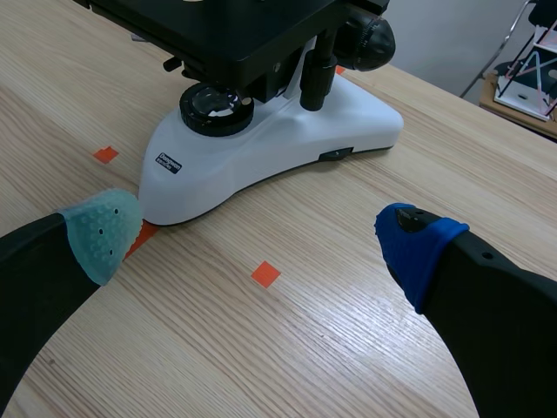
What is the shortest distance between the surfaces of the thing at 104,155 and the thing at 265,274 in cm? 19
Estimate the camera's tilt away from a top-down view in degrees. 34
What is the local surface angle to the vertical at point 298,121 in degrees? 58
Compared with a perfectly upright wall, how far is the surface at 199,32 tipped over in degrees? 87
